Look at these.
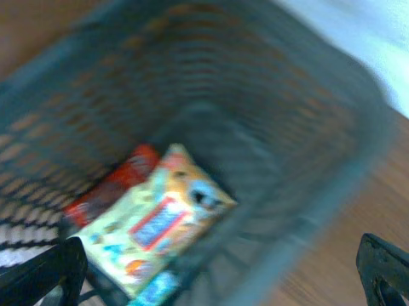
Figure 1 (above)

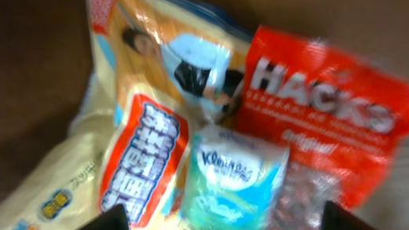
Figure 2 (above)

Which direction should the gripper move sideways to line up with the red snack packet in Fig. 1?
left
